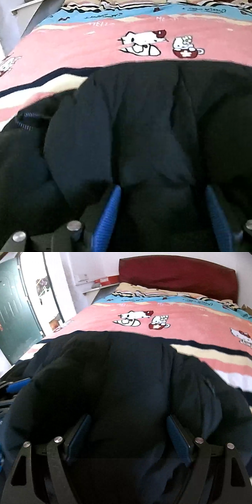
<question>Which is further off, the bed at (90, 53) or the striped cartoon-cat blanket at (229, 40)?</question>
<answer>the striped cartoon-cat blanket</answer>
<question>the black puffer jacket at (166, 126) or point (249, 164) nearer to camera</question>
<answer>point (249, 164)</answer>
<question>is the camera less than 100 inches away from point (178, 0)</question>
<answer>yep</answer>
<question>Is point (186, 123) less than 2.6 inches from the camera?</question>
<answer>nope</answer>
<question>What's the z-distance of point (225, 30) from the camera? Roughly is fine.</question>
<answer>24 inches</answer>
